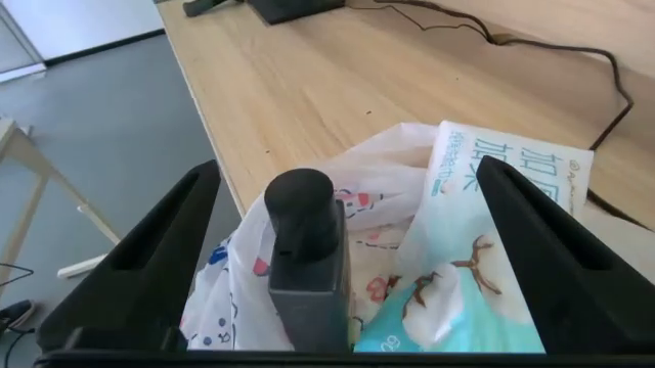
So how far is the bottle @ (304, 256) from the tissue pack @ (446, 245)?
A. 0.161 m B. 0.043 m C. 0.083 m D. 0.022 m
C.
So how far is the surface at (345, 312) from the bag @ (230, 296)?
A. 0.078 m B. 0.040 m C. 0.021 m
A.
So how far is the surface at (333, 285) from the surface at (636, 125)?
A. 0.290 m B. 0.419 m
B.
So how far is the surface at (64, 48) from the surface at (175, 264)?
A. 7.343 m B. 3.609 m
B.
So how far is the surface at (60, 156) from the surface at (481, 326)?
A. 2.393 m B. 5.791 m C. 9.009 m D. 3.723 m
A.
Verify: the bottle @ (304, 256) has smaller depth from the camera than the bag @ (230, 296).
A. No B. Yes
B.
